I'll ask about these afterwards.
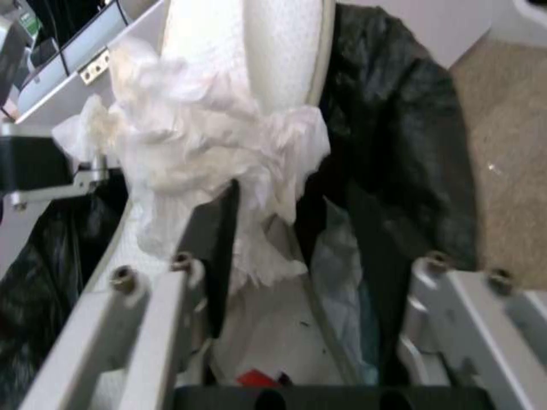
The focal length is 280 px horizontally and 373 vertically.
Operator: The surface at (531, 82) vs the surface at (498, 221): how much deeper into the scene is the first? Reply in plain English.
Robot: That's about 4.3 inches.
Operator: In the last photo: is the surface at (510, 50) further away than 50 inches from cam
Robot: no
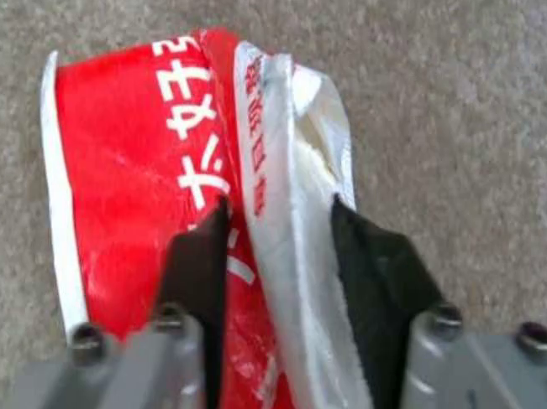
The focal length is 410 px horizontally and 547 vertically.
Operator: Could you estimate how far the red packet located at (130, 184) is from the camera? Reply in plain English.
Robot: Roughly 5.0 inches from the viewpoint.
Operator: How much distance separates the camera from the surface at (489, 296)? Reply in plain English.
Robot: 6.0 inches, roughly.
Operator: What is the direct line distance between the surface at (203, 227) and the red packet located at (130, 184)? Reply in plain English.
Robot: Close to 1.4 inches.
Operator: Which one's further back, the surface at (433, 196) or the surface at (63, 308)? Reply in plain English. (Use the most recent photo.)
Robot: I think the surface at (433, 196).
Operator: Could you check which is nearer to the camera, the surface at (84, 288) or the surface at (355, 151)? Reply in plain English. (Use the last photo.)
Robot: The surface at (84, 288) is closer.
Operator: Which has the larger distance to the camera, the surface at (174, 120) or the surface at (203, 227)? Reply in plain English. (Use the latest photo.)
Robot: The surface at (174, 120), by depth.
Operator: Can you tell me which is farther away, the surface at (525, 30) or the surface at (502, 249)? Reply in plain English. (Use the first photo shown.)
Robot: The surface at (525, 30) is the farther one.
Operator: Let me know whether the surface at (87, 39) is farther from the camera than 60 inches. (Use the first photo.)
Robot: no
